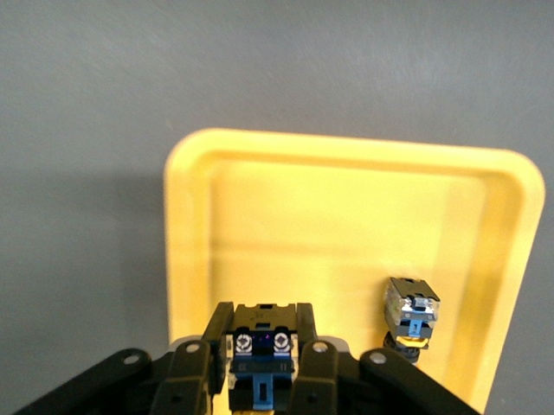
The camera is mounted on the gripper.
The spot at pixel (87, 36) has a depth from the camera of 23.9 centimeters.
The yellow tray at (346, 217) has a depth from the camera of 26.9 centimeters.
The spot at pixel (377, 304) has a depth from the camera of 29.0 centimeters.
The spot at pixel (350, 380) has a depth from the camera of 10.6 centimeters.
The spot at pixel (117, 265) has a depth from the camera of 28.7 centimeters.
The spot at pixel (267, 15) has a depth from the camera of 23.3 centimeters.
